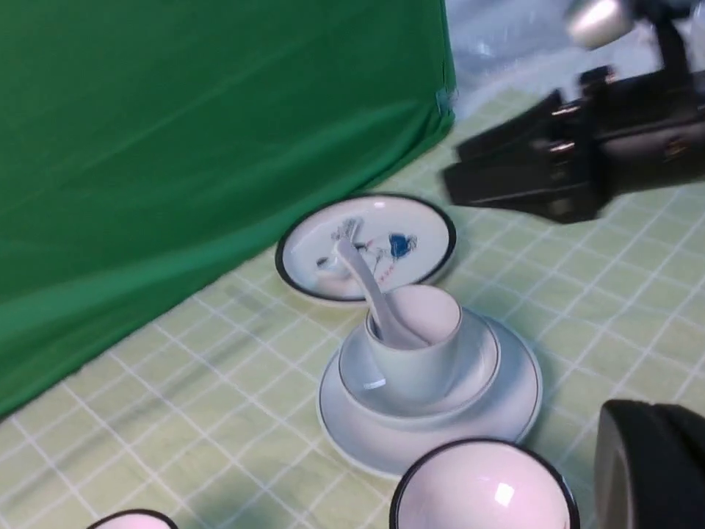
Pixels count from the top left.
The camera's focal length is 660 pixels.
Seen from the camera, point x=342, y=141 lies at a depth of 0.79 m.
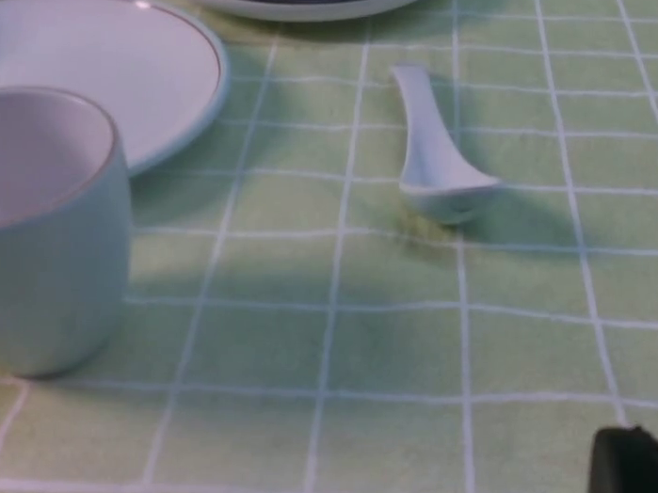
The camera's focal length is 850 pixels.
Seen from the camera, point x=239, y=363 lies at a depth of 0.30 m.
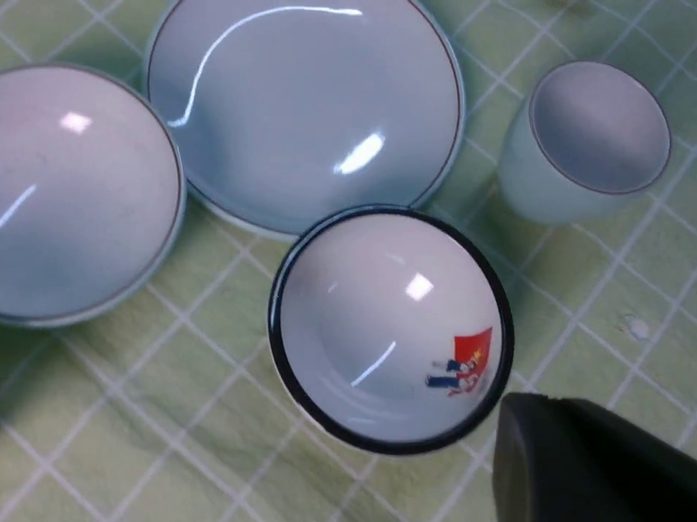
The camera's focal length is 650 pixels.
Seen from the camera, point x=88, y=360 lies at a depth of 0.32 m.
